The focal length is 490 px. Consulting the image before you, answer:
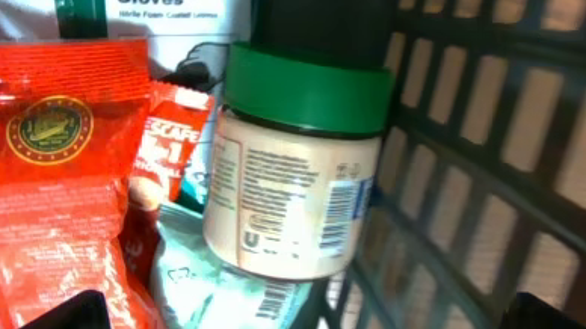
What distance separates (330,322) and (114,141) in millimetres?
136

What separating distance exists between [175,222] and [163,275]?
0.02 m

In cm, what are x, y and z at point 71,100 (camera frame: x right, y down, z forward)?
(-8.7, -2.5, 19.3)

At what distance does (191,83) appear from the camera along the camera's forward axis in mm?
219

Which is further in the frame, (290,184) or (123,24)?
(123,24)

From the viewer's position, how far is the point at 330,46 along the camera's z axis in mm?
227

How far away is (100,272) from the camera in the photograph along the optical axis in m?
0.19

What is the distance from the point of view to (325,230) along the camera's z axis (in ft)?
0.61

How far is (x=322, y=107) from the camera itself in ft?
0.57

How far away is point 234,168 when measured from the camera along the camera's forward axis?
7.29 inches

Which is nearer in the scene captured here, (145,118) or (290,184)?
(290,184)

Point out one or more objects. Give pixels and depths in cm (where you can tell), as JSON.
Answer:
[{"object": "basket", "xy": [571, 100]}, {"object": "jar", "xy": [292, 168], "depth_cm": 17.8}]

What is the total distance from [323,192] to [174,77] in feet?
0.29

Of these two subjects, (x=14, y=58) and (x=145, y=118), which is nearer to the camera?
(x=14, y=58)

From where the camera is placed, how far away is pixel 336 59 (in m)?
0.19

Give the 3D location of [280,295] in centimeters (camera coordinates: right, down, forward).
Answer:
(-0.6, 5.8, 22.3)

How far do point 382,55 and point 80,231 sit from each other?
15.1 cm

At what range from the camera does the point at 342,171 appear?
0.595ft
